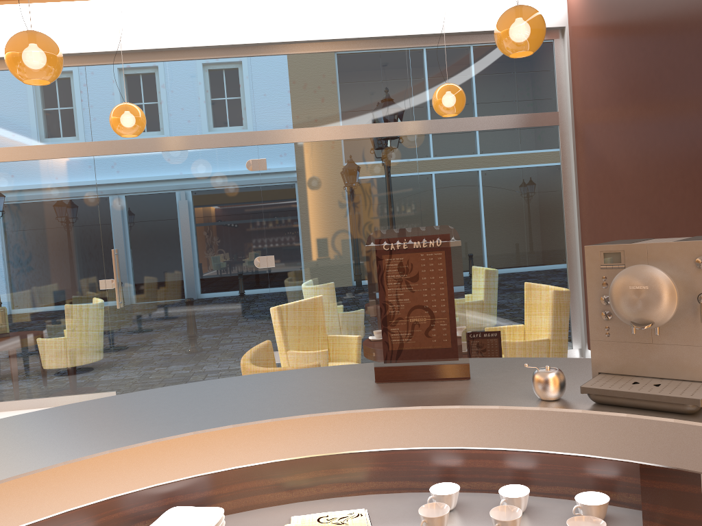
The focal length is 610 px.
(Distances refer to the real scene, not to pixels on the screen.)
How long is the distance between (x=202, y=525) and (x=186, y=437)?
202 millimetres

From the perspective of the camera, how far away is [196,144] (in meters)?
6.17

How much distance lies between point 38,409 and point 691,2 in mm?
6727

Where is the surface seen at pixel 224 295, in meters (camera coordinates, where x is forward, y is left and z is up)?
(6.26, 1.30, -0.34)

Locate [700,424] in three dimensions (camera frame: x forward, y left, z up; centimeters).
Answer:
(115, -66, -31)

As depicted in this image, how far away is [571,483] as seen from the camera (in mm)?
1481

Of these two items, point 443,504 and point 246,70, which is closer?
point 443,504

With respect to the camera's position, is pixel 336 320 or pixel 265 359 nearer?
pixel 265 359

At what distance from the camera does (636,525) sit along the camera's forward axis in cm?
134

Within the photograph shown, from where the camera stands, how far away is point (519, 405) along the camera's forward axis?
1355 millimetres

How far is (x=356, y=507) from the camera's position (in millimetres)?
1532

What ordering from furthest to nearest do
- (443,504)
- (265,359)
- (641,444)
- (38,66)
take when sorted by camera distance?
(38,66)
(265,359)
(443,504)
(641,444)

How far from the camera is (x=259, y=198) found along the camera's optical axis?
625 cm

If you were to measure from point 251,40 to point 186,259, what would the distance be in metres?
2.31

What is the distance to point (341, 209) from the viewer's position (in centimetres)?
632

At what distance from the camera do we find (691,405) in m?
1.18

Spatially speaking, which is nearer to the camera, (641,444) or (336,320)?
(641,444)

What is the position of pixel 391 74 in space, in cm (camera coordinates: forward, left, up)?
(630, -42, 195)

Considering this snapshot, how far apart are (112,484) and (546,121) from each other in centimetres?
609

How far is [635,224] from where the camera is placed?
533 cm

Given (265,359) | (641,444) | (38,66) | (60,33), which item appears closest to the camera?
(641,444)

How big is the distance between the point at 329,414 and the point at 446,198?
5194mm

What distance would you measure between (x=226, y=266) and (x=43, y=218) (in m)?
1.87
